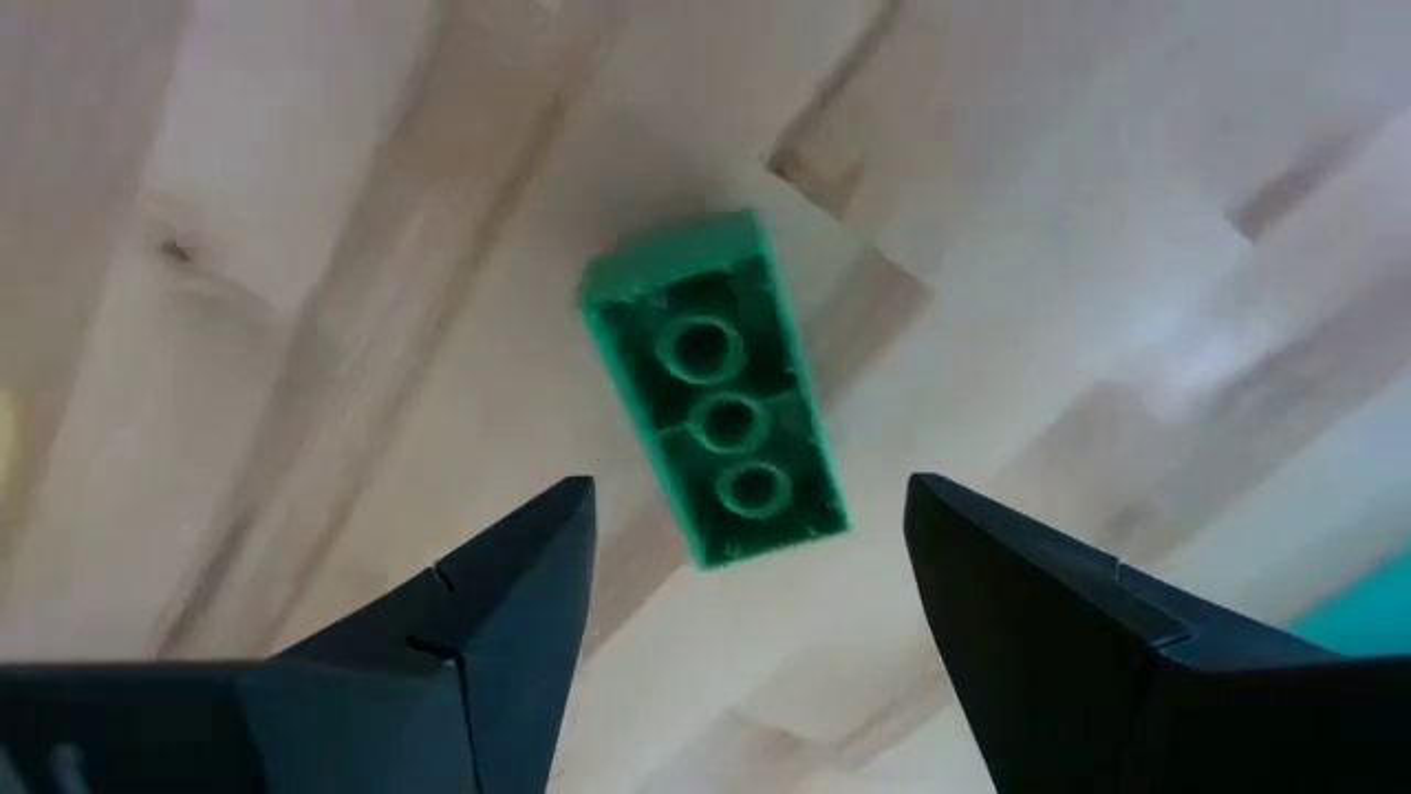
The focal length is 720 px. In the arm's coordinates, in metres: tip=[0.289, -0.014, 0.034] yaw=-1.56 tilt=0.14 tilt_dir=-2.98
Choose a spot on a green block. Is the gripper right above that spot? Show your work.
Green block: at (688, 316)
Going straight down, the gripper lands at: (758, 449)
Offset right in the picture ≈ -0.012 m
Offset up in the picture ≈ 0.024 m
Picture right, in the arm's axes = (cos(yaw), sin(yaw)) = (cos(-1.56), sin(-1.56)) = (0.011, -1.000)
Picture up, in the arm's axes = (-sin(yaw), cos(yaw)) = (1.000, 0.011)
Move = offset right × picture right + offset up × picture up = -0.012 × (0.011, -1.000) + 0.024 × (1.000, 0.011) = (0.024, 0.012) m
Goal = tip + move = (0.289, -0.014) + (0.024, 0.012) = (0.313, -0.002) m
Length of the move = √(0.024² + 0.012²) = 0.027 m
Lined up (within 0.02 m)? 0.027 ≥ 0.02, so no
